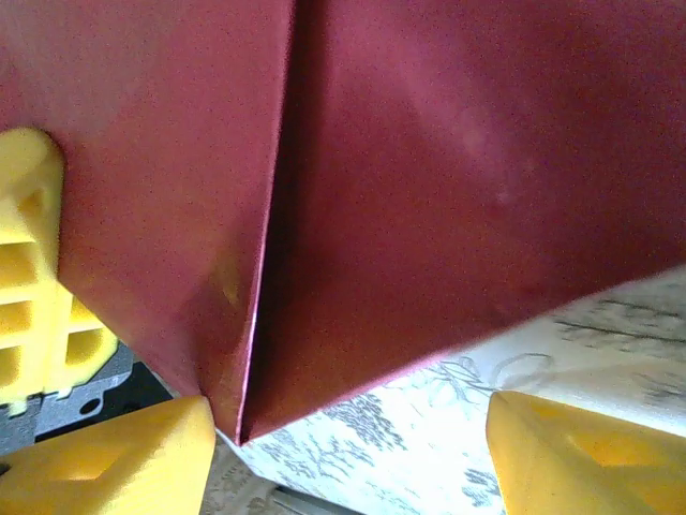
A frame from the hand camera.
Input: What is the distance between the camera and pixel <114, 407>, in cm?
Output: 13.1 cm
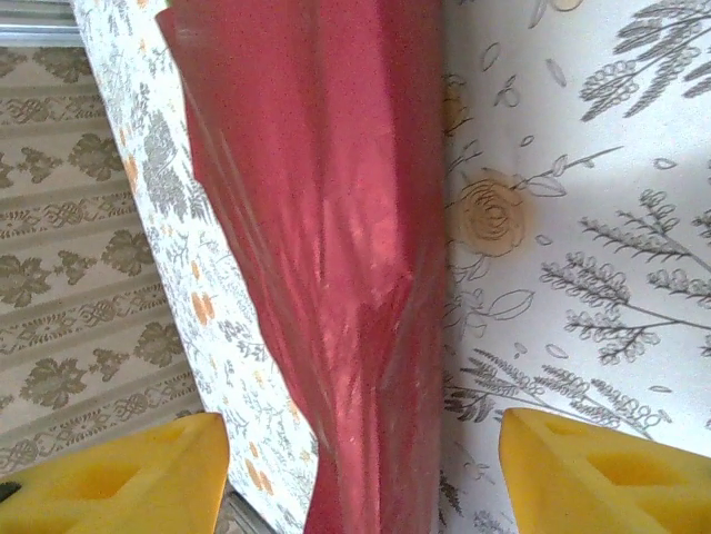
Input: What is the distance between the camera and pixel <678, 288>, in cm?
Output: 10.6 cm
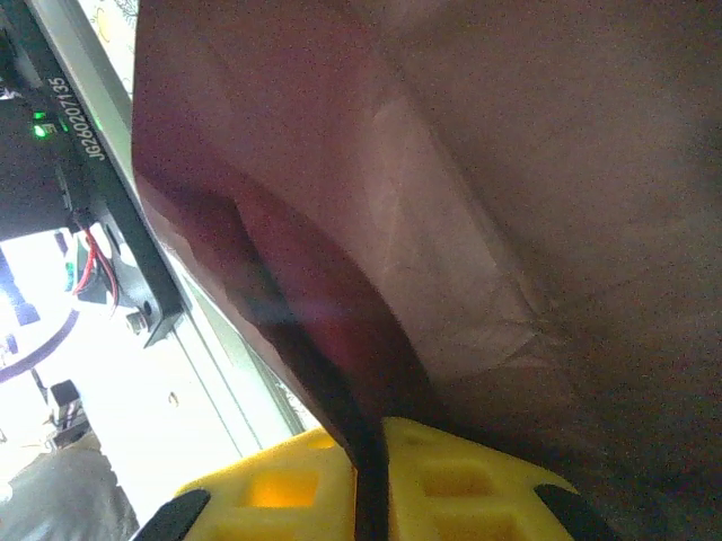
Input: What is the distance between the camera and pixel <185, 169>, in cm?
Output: 8.3 cm
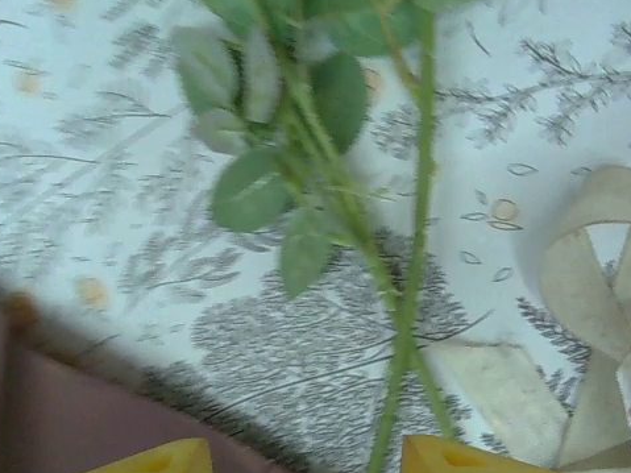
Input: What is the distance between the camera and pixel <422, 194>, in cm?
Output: 18.1 cm
